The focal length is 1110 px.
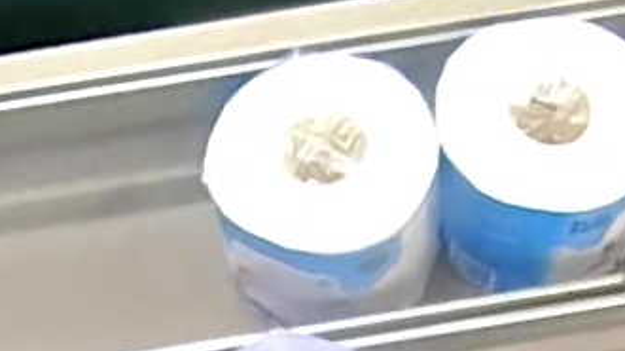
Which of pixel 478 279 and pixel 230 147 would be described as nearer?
pixel 230 147

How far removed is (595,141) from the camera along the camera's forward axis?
0.536m

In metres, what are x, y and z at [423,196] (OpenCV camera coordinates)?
(0.053, 0.010, 0.529)

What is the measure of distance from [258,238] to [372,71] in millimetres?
106

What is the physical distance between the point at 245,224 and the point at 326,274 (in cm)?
4.6

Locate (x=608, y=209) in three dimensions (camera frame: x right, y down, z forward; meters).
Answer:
(0.143, 0.016, 0.534)

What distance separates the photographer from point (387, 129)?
0.548 metres

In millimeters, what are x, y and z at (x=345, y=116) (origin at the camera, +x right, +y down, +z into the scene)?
(17, -29, 553)

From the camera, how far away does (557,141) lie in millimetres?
539

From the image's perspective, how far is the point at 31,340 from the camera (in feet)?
1.993

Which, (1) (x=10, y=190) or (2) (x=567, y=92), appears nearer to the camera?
(2) (x=567, y=92)

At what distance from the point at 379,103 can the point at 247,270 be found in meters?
0.112

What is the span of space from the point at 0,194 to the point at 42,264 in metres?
0.076

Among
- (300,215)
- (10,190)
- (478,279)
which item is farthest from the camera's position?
(10,190)

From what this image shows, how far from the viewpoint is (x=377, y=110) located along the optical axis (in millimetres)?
554

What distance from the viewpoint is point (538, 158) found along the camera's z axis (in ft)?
1.764

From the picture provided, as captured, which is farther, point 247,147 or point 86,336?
point 86,336

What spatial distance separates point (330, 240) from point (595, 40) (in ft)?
0.564

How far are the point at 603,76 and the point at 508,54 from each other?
48 millimetres

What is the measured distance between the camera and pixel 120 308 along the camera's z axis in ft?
2.031

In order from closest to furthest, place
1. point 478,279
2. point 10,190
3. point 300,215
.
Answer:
point 300,215, point 478,279, point 10,190

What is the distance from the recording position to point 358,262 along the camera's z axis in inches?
20.77

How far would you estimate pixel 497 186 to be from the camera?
533 mm
